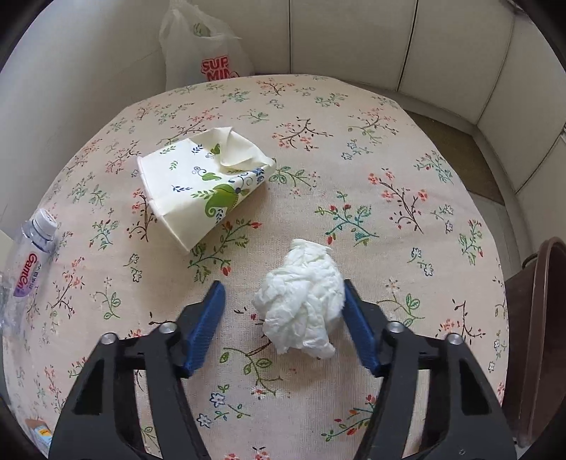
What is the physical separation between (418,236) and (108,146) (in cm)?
36.7

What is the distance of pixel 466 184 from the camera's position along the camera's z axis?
1.641 ft

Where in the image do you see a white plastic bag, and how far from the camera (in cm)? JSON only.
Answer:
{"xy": [201, 52], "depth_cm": 44.1}

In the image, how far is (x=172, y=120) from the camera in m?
0.220

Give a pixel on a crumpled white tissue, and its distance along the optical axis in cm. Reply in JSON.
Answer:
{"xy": [301, 301], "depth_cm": 8.9}

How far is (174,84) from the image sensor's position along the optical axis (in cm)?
51.1

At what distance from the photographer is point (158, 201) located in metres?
0.104

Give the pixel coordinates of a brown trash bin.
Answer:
(541, 336)

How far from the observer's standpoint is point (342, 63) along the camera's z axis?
0.578m

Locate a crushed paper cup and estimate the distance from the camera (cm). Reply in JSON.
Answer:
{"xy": [201, 190], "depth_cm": 11.2}

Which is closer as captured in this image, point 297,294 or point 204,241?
point 297,294

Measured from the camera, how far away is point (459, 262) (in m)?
0.125

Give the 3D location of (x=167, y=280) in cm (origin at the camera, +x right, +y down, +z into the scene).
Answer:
(-7.5, 3.2, 12.5)

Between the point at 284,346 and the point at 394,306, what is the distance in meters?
0.071

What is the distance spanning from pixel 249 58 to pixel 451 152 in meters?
0.804

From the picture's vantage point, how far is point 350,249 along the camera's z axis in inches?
5.20

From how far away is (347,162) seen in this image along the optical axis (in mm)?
169

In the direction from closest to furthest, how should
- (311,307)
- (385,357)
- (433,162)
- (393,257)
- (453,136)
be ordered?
(385,357)
(311,307)
(393,257)
(433,162)
(453,136)

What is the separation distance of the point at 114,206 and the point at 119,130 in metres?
0.170

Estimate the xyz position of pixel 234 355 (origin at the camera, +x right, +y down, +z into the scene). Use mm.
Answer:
(-27, 68, 104)

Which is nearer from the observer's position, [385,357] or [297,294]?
[385,357]
